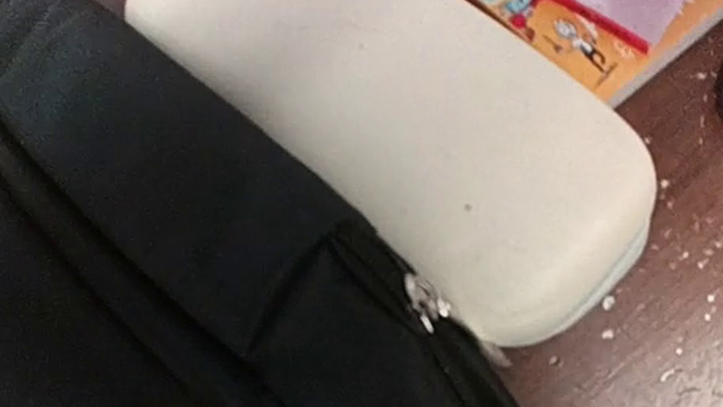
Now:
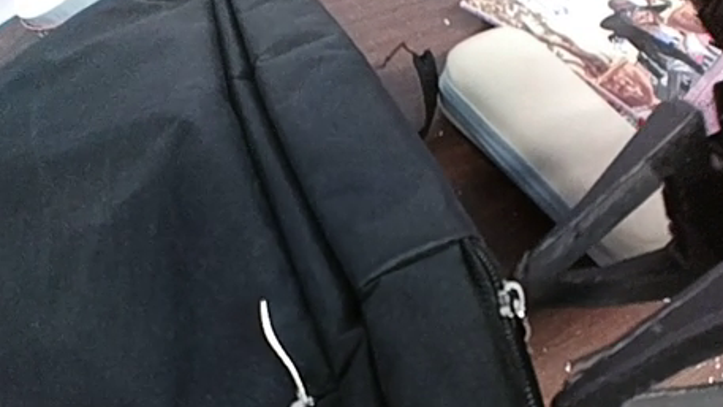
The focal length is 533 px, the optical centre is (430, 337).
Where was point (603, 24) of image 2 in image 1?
out of view
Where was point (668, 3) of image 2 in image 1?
out of view
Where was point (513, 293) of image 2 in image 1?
moved
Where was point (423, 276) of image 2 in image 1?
moved
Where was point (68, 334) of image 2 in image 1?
out of view
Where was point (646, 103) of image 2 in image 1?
out of view
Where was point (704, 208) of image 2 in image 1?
out of view
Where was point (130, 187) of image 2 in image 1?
out of view
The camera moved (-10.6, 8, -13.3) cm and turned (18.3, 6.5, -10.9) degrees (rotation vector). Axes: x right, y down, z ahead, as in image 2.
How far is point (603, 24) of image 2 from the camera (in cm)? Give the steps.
Same point in image 1: out of view, so can't triangulate
Estimated depth ≈ 31.6 cm
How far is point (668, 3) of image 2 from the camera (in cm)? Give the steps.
Same point in image 1: out of view, so can't triangulate
Estimated depth ≈ 31.8 cm
